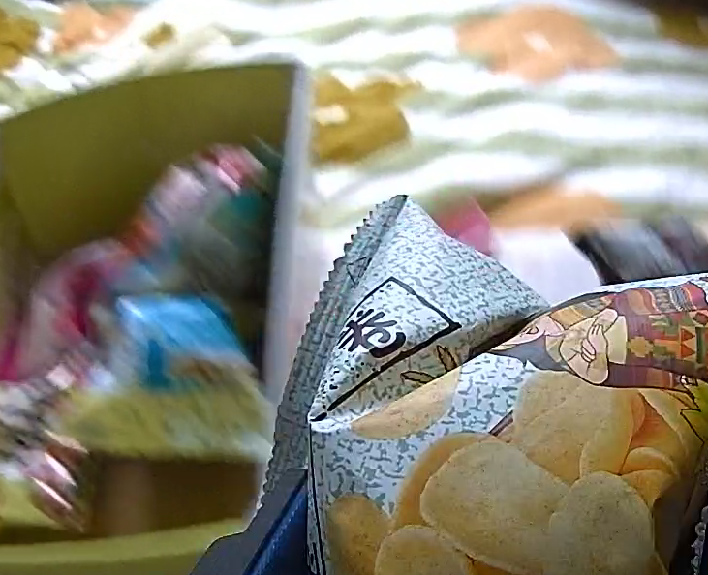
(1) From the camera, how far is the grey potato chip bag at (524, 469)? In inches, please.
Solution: 3.3 inches
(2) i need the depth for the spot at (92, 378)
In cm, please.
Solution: 31.1 centimeters
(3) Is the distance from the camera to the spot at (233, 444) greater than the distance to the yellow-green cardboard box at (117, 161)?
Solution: No
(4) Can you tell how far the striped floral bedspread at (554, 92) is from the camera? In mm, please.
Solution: 922 millimeters
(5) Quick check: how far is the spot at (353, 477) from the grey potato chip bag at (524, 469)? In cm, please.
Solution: 3.0 centimeters
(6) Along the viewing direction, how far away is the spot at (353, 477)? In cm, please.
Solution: 9.8 centimeters
